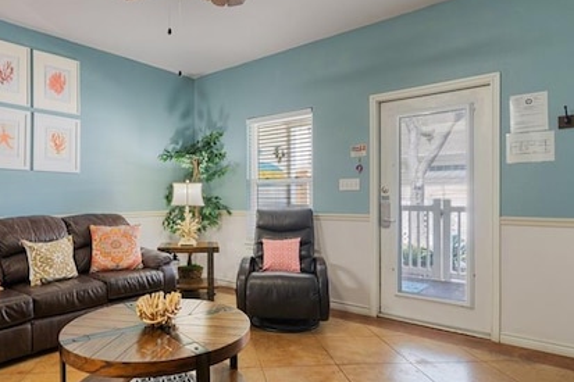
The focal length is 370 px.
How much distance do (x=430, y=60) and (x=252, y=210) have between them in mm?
2315

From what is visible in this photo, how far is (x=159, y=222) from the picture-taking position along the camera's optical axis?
4366 millimetres

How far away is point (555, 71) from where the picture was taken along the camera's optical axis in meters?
2.91

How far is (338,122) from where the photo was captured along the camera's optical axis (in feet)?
12.5

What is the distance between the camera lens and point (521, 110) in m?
3.01

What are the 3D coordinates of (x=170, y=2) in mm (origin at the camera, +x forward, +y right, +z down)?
(2883, -949, -1506)

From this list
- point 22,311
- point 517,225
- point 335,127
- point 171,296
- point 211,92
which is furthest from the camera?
point 211,92

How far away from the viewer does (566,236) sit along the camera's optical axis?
287 cm

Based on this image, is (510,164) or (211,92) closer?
(510,164)

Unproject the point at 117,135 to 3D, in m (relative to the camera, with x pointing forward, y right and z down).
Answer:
(3.93, -1.92, -0.62)

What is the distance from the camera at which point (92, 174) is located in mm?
3685

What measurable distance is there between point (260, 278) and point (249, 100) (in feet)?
7.34

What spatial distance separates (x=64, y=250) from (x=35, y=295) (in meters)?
0.54

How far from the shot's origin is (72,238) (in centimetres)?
308

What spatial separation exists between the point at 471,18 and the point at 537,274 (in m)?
2.00

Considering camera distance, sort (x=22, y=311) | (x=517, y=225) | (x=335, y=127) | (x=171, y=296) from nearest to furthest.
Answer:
(x=171, y=296)
(x=22, y=311)
(x=517, y=225)
(x=335, y=127)

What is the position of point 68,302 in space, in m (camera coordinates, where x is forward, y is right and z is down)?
(2.50, -1.62, 0.82)

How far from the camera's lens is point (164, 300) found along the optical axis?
1.71 meters

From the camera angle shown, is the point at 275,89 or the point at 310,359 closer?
the point at 310,359

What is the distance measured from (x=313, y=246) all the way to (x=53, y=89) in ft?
9.71

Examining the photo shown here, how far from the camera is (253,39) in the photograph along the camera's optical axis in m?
3.75

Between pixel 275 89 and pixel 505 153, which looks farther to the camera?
pixel 275 89

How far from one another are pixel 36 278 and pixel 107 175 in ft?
4.84
